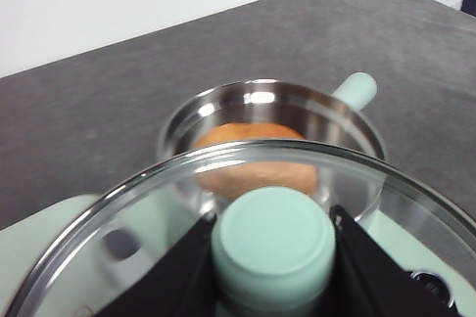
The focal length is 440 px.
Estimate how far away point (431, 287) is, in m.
0.310
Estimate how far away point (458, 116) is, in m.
0.589
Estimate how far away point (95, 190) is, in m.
0.439
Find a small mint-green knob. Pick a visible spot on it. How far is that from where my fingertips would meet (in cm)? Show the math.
Where the fingertips would meet: pixel (277, 223), depth ~ 12.3 cm
Small mint-green knob: pixel (273, 243), depth ~ 9.3 cm
Ahead = object depth - fingertip depth = 9.3 - 12.3 = -3.0 cm
Right of the fingertips ~ -0.1 cm
Down from the fingertips ~ -0.3 cm
Distance = sqrt(ahead**2 + right**2 + down**2) = sqrt((-3.0)**2 + (-0.1)**2 + (-0.3)**2) = 3.0 cm
